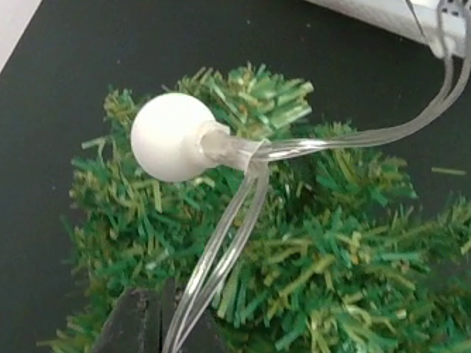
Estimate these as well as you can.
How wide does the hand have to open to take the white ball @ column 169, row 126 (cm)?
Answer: 1.3 centimetres
